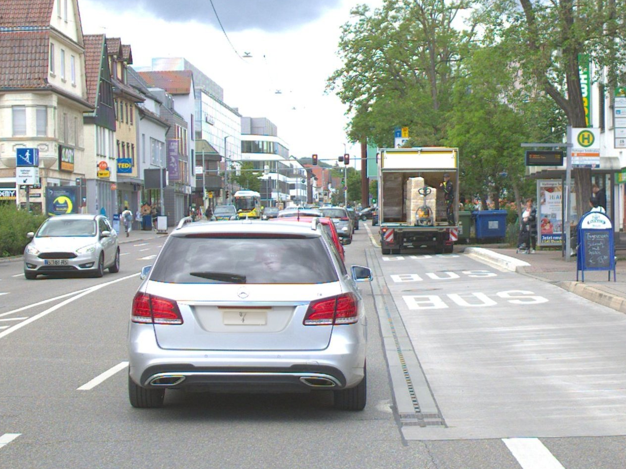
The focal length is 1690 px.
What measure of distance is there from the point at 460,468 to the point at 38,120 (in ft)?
231

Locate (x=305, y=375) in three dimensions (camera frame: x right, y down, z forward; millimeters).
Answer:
(-54, 973, 11761)

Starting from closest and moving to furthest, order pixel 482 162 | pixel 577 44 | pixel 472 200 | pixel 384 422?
1. pixel 384 422
2. pixel 577 44
3. pixel 472 200
4. pixel 482 162

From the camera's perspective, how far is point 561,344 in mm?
18960

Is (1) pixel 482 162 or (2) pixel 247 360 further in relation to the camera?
(1) pixel 482 162

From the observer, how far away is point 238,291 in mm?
11868

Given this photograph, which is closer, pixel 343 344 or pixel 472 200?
pixel 343 344

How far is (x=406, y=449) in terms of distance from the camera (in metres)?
11.0

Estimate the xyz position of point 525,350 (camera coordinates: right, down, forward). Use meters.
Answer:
(2.34, 1.26, 18.56)

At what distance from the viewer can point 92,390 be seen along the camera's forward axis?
14.6 metres

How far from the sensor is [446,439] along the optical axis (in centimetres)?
1149

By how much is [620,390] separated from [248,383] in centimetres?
403

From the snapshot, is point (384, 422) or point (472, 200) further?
point (472, 200)

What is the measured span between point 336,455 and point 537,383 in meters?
4.65

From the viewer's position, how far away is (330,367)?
11767 mm

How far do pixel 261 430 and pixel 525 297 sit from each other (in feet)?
56.9

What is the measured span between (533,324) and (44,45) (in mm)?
60231

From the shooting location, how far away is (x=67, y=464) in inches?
401

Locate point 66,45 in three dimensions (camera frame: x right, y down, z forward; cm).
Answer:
(-1159, -882, 7973)

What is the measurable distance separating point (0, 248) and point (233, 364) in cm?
4477

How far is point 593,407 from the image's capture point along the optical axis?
13388mm

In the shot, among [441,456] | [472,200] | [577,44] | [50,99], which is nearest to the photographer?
[441,456]

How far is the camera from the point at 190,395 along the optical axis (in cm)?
1206
